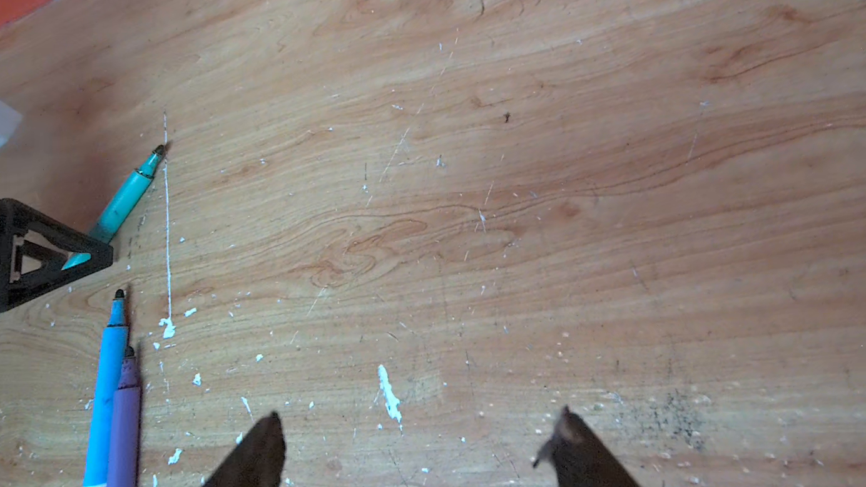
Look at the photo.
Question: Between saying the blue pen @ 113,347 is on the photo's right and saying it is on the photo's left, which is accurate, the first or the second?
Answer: The second.

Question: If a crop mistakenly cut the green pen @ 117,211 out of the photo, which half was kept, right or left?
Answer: Right.

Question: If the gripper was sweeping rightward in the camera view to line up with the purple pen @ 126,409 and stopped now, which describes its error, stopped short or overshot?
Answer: Overshot.

